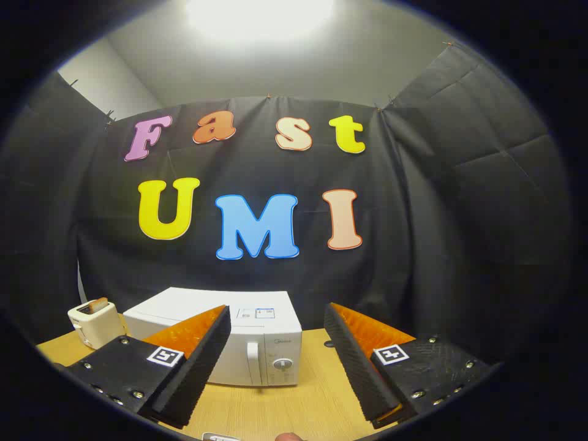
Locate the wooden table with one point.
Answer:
(312, 392)

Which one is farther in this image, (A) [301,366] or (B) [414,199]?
(B) [414,199]

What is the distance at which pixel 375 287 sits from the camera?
772 millimetres

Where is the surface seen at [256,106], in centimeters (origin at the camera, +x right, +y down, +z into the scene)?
(-18.8, -70.9, 90.3)

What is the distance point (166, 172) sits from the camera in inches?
31.21

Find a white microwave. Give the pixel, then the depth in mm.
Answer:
[250,334], 299 mm

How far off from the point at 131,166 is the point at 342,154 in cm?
108.8

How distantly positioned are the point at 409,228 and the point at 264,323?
0.704 metres

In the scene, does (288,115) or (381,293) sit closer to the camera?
(381,293)

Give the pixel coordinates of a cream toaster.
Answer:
(96, 323)

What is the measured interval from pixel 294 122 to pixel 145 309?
105.7 cm

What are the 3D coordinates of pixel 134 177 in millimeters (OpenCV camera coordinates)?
(-796, -264, 755)

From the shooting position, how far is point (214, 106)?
89.0cm

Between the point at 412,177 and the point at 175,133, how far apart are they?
1.186m

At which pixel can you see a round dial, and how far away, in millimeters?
[282,365], 297 millimeters

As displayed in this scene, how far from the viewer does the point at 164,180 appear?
783 mm

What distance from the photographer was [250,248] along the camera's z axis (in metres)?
0.780

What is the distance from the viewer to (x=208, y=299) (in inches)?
18.20

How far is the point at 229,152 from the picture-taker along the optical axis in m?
0.837

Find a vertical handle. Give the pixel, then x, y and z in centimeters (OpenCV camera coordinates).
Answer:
(252, 363), at (-7.2, 30.9, 27.9)

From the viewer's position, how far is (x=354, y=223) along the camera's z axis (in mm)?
845
